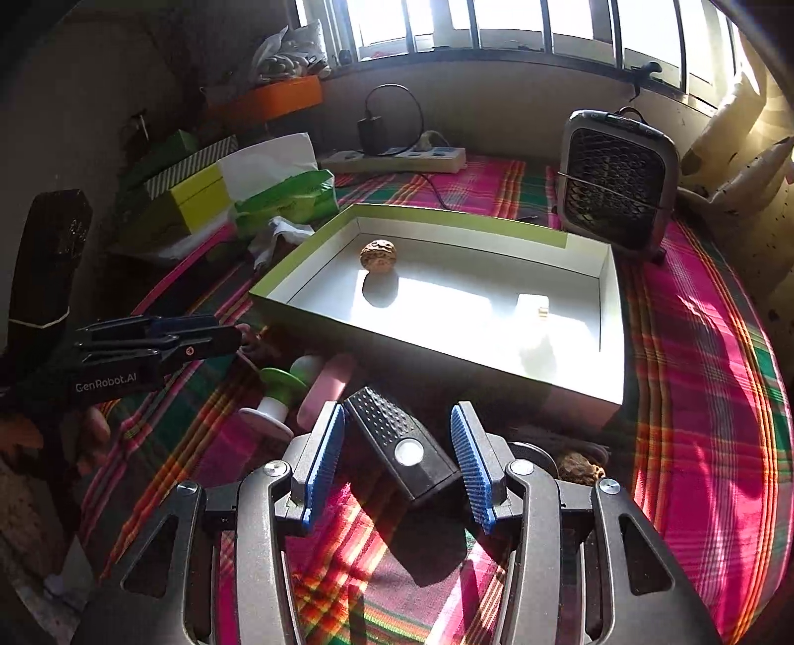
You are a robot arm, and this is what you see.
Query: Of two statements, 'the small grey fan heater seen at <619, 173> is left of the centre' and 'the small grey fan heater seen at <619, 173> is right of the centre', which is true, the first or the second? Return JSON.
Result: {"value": "the second"}
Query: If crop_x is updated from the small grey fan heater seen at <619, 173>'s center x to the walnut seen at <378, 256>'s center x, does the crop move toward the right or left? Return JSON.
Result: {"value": "left"}
